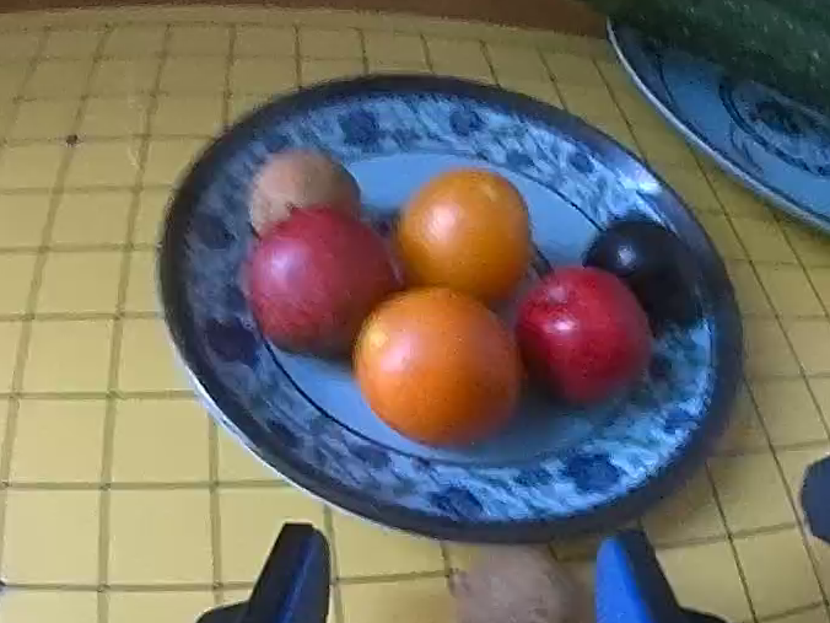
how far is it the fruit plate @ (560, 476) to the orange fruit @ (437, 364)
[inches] ~1.7 in
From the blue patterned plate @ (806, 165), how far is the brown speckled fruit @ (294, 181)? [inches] ~8.2 in
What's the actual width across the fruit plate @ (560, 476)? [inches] ~5.7 in
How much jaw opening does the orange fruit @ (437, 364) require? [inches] ~1.3 in
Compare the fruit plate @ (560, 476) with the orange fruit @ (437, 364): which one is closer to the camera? the orange fruit
